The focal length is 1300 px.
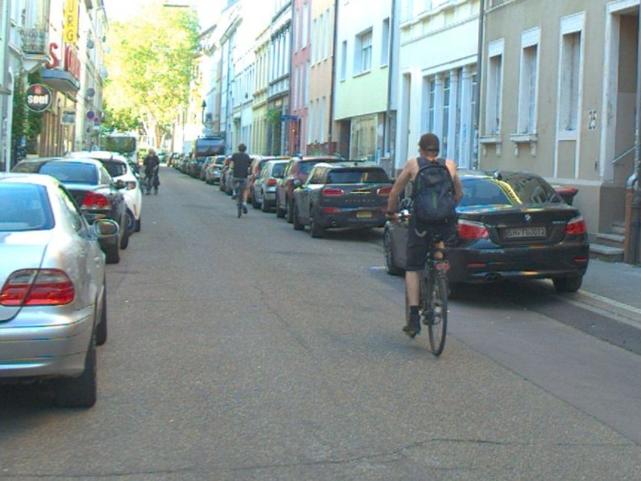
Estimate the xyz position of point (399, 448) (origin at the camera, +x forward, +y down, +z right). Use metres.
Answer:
(7.03, 1.06, 0.43)

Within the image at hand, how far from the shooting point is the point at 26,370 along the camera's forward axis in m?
7.17

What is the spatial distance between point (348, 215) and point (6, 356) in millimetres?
18698

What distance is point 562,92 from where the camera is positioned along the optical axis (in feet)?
76.6

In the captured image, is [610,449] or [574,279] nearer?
[610,449]

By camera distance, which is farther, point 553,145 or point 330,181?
point 330,181

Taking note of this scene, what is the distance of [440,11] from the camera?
33.0 m

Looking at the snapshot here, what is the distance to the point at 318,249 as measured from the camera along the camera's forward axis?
2273cm

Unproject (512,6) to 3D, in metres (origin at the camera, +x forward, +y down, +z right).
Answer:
(26.79, -4.65, 4.02)

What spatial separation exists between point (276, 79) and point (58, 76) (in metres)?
20.3

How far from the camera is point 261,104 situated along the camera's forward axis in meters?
79.6

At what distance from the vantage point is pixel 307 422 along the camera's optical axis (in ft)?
25.4

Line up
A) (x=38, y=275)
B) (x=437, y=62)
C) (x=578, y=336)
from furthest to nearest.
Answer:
(x=437, y=62) → (x=578, y=336) → (x=38, y=275)

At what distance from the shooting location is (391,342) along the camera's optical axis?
37.9 ft

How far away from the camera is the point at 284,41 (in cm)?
7028

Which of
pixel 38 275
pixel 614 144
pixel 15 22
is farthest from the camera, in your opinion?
pixel 15 22

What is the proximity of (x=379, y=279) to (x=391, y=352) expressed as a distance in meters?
6.92

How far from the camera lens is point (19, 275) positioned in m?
7.15

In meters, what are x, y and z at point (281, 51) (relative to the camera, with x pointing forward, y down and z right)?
(71.46, -9.96, -2.18)

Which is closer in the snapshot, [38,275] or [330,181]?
[38,275]

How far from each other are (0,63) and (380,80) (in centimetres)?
1190

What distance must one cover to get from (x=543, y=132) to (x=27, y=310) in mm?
18458

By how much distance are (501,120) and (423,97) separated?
8190 mm
